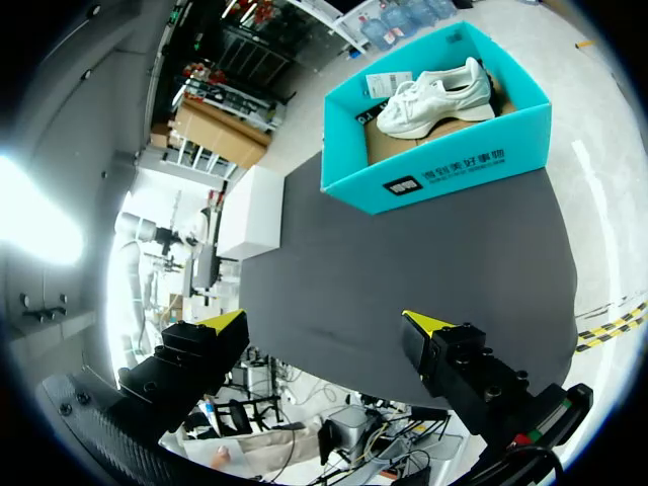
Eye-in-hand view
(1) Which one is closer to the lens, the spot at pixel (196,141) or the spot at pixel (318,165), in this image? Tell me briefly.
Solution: The spot at pixel (318,165).
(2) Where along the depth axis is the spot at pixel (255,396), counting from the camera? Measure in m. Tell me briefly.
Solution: About 1.66 m from the camera.
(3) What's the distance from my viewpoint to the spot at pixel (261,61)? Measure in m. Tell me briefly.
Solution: 3.18 m.
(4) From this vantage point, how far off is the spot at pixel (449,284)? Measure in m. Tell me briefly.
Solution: It's roughly 0.32 m from the lens.
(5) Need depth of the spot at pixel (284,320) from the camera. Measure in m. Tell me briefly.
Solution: Roughly 0.66 m from the viewpoint.
